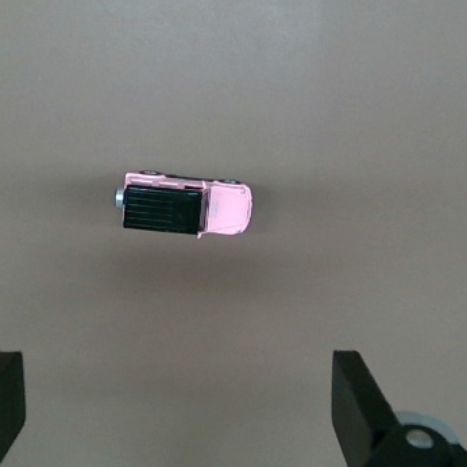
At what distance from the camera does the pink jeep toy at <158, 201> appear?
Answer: 19.1 inches
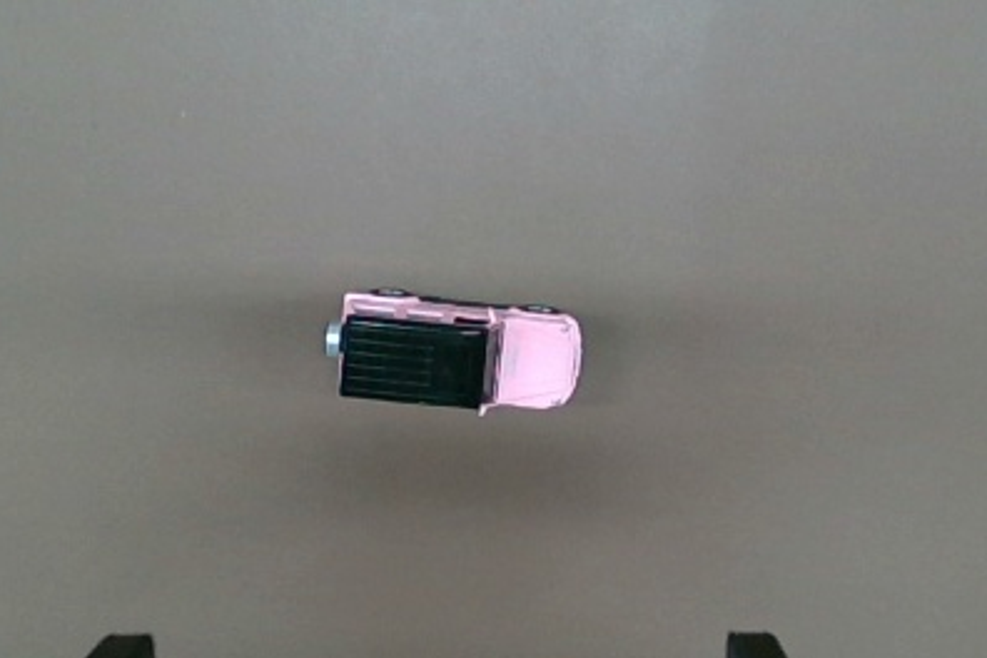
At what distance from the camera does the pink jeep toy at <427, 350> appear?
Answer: 18.9 inches
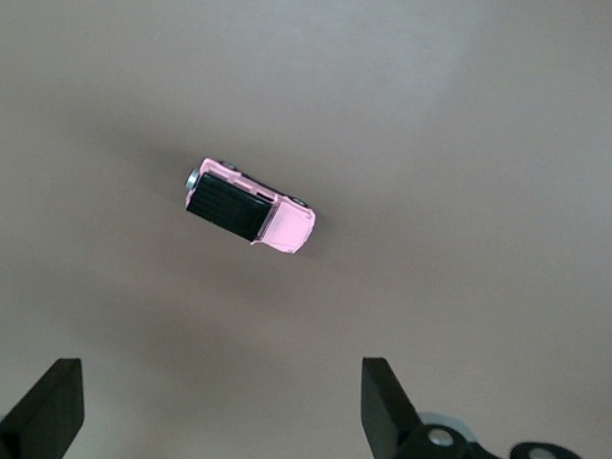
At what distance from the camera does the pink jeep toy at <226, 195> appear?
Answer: 17.3 inches
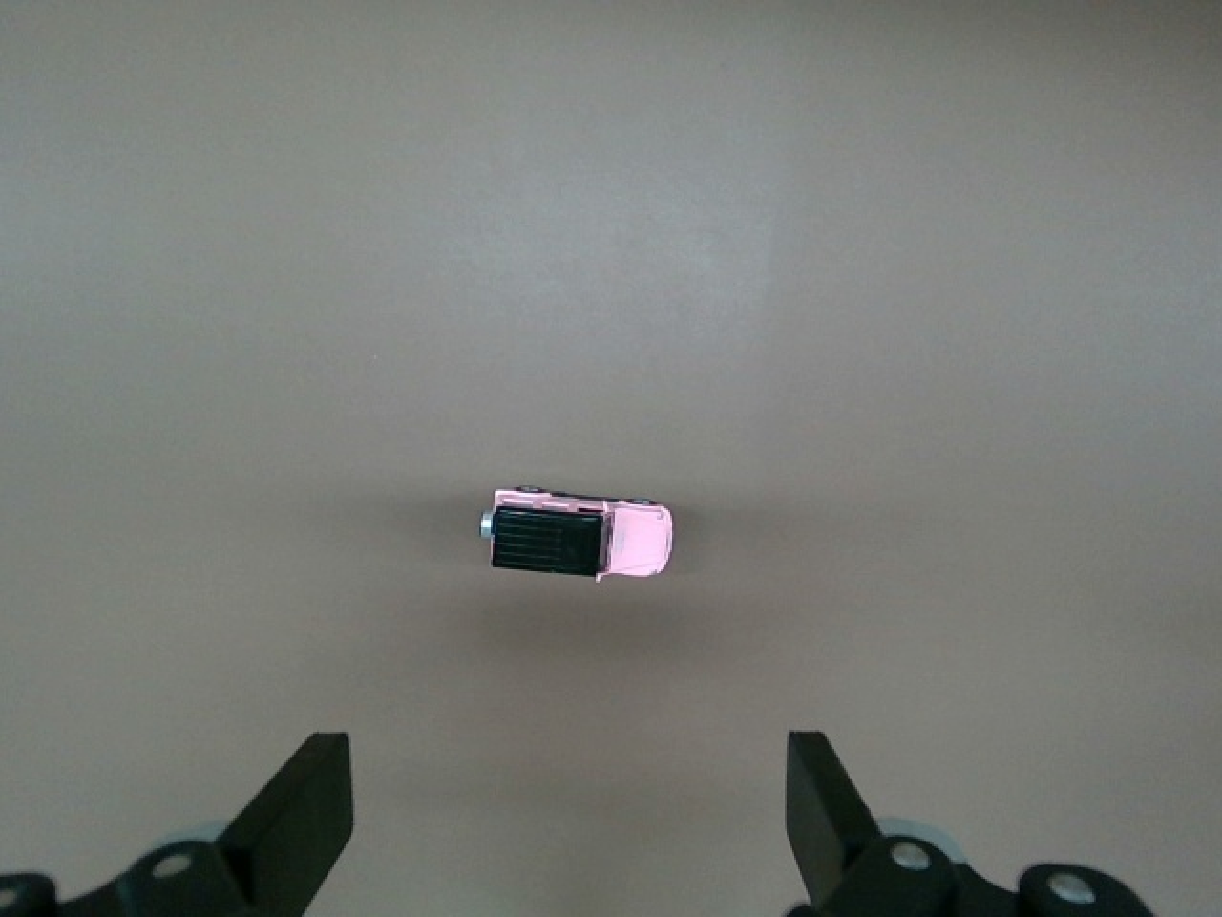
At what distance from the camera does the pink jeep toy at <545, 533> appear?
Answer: 19.3 inches
